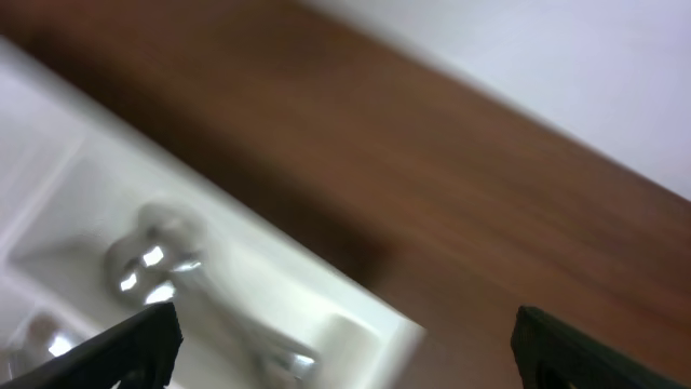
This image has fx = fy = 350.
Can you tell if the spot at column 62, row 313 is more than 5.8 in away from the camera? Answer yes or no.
yes
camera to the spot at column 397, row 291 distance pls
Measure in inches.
11.1 in
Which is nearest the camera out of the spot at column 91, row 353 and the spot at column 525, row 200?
the spot at column 91, row 353
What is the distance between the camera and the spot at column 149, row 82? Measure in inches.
12.0 in
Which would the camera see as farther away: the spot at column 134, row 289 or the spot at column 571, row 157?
the spot at column 571, row 157
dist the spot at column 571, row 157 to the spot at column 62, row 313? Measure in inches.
17.3 in
